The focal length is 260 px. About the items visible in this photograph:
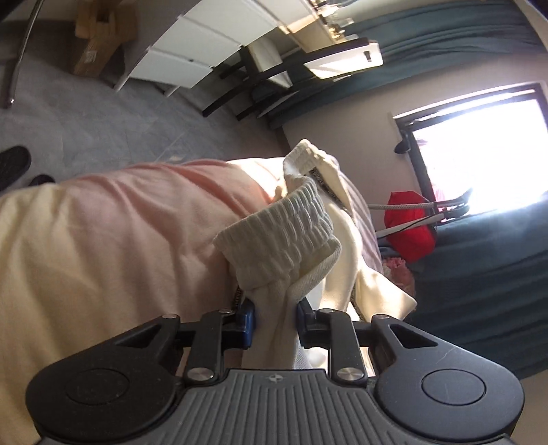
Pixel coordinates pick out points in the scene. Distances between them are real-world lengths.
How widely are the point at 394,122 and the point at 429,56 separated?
23.06 inches

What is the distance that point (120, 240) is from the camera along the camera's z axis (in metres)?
0.153

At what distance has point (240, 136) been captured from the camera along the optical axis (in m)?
1.499

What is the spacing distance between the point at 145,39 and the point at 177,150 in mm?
536

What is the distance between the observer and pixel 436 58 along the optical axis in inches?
44.86

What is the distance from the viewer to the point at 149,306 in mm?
148

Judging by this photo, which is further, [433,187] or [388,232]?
[433,187]

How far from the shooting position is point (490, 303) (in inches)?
51.66

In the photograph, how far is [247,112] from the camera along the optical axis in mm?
1458

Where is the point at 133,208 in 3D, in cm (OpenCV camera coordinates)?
(-11.1, -2.3, 17.6)

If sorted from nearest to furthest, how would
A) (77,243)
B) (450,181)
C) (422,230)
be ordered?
1. (77,243)
2. (422,230)
3. (450,181)

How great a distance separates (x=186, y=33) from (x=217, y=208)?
83.8 cm

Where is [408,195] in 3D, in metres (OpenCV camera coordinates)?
(0.744, -0.238, 1.292)

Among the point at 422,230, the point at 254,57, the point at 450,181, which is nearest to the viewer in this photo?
the point at 254,57

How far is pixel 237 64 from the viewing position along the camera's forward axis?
1385mm

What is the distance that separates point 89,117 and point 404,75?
1786 millimetres

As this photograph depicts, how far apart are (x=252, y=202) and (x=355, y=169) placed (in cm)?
157.1

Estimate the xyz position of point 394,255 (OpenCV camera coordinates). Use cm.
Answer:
(73.8, 10.8, 148.4)

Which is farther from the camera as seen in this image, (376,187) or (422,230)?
(376,187)

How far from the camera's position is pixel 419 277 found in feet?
5.029

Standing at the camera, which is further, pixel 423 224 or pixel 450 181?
pixel 450 181

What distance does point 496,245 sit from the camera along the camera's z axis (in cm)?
123.1

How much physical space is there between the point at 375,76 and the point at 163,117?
4.453ft
